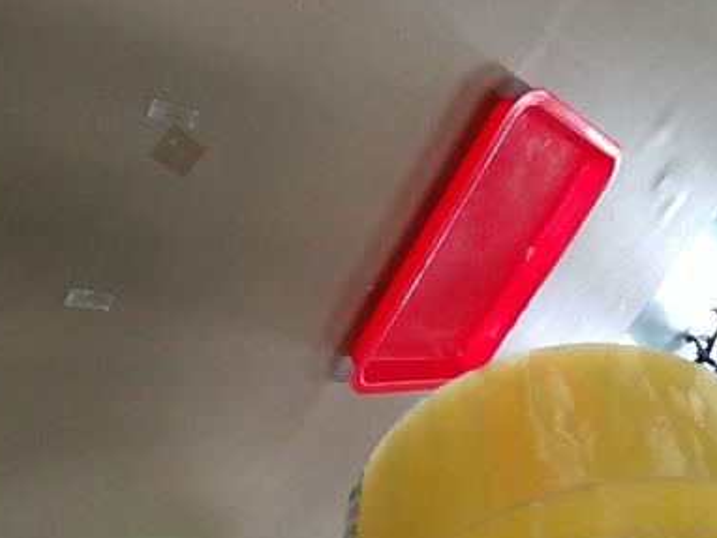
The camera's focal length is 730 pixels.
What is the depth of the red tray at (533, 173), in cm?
74.5
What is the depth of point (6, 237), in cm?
39.9
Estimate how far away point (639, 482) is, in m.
0.11
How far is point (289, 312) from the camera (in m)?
0.62
